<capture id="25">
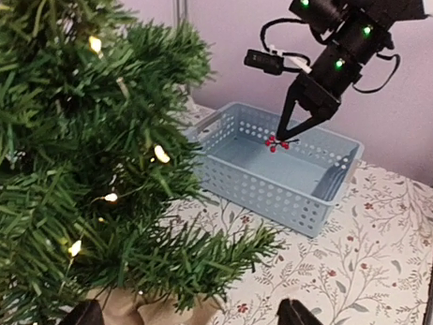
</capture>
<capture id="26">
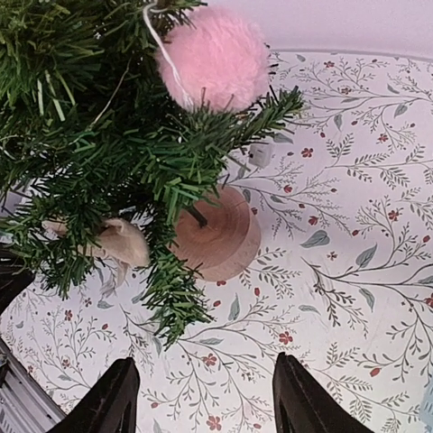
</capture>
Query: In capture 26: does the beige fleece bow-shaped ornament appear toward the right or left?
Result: left
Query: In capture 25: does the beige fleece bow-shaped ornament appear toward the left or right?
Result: left
